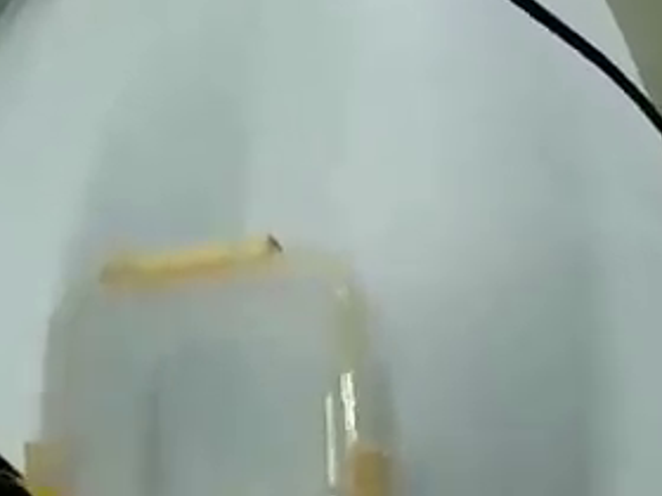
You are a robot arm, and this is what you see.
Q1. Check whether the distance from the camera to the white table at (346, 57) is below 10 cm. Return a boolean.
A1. False

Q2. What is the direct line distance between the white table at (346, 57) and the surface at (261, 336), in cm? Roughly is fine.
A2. 16 cm.

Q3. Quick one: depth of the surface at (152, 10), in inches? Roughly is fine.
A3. 13 in.

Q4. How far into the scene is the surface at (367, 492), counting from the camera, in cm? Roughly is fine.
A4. 18 cm.

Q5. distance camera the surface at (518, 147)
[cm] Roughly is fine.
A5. 22 cm.

